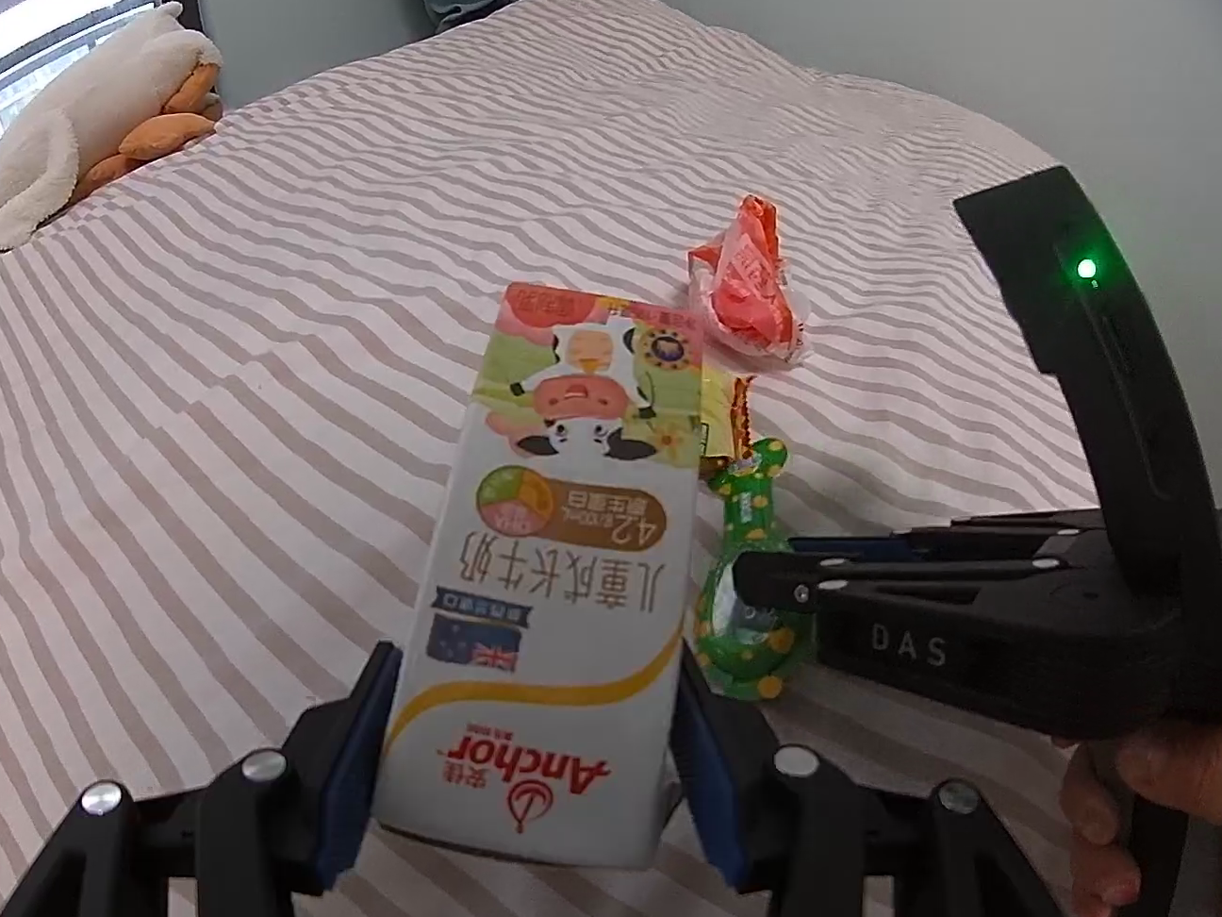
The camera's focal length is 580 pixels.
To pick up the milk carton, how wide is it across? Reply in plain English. The milk carton is roughly 1.8 inches across.
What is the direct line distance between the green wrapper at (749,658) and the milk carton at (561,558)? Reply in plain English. Between the green wrapper and the milk carton, the distance is 4.2 inches.
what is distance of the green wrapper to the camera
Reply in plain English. The estimated depth of the green wrapper from the camera is 6.9 inches.
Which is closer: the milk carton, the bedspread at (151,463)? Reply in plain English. Out of the milk carton and the bedspread, closest to the camera is the milk carton.
